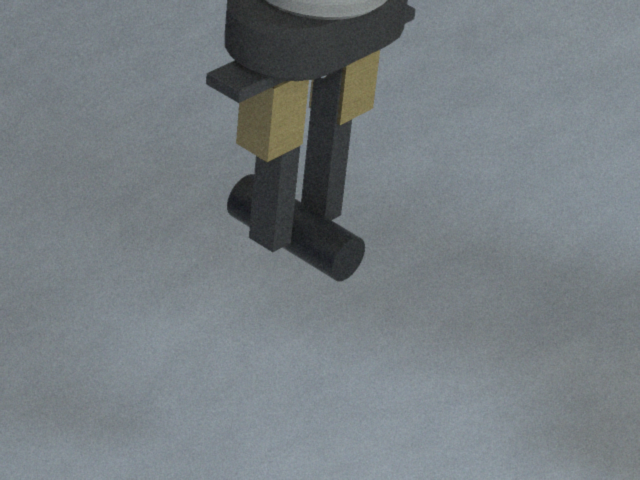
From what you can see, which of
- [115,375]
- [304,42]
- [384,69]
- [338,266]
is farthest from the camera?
[384,69]

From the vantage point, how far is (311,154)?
97.1 centimetres

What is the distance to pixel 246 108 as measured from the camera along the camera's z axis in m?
0.921

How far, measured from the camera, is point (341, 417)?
3.930 feet

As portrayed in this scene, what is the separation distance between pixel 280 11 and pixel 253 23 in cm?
1.4

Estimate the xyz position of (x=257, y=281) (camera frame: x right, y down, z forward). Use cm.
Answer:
(-3.9, 2.6, 140.9)

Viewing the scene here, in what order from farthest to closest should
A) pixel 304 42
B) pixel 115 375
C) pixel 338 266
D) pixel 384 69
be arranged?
pixel 384 69 → pixel 115 375 → pixel 338 266 → pixel 304 42

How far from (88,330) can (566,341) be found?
1.295ft

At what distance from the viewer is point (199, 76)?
6.040 feet

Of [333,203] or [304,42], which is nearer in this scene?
[304,42]

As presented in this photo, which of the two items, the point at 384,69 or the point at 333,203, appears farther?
the point at 384,69

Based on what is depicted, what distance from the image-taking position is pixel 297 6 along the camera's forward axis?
88.5 centimetres

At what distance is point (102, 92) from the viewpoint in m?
1.913

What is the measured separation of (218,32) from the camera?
193.1cm

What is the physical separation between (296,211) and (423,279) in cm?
34.9

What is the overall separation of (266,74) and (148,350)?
51.4 centimetres

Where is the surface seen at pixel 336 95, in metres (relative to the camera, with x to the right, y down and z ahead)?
(0.007, -0.061, 0.946)

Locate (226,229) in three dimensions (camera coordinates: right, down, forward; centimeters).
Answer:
(-6.3, -0.7, 151.1)

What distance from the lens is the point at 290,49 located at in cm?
88.5

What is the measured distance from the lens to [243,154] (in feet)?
5.346

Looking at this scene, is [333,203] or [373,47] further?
[333,203]

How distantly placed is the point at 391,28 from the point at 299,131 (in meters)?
0.058

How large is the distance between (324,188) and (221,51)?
919mm
